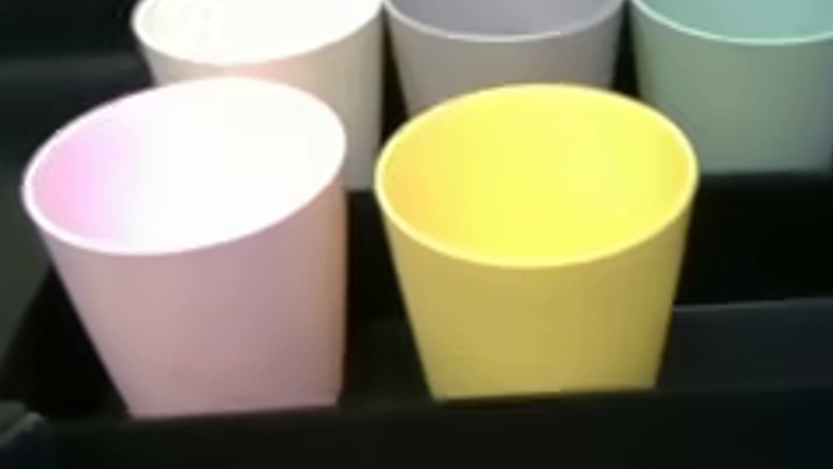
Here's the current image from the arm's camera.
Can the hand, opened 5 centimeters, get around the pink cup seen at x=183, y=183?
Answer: no
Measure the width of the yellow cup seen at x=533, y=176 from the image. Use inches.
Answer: 2.5 inches
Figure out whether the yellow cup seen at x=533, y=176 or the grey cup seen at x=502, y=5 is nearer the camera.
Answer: the yellow cup
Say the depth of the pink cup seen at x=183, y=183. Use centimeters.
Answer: 30.8 centimeters
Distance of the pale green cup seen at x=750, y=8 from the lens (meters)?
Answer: 0.372 meters
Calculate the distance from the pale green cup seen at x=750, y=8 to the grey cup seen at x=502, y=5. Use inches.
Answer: 3.3 inches
